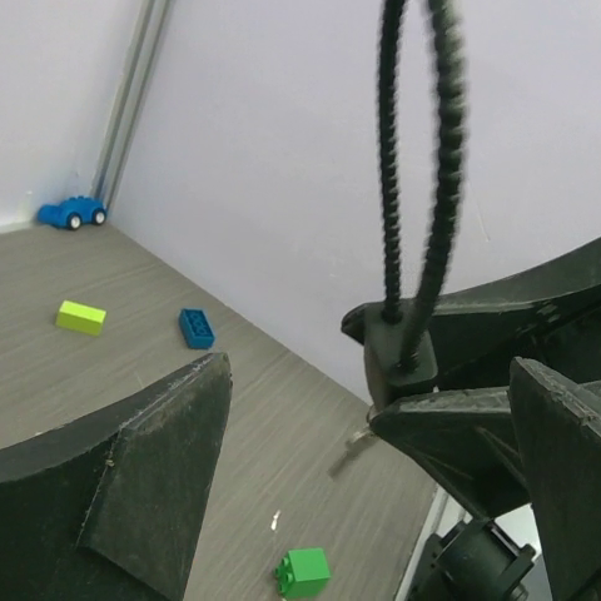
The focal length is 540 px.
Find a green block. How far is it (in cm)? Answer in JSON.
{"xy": [80, 318], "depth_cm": 66.7}
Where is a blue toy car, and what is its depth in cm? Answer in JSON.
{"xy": [78, 212], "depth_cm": 84.9}
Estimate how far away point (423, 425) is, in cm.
17.0
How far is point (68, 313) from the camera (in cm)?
66.2
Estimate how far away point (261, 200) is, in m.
0.840
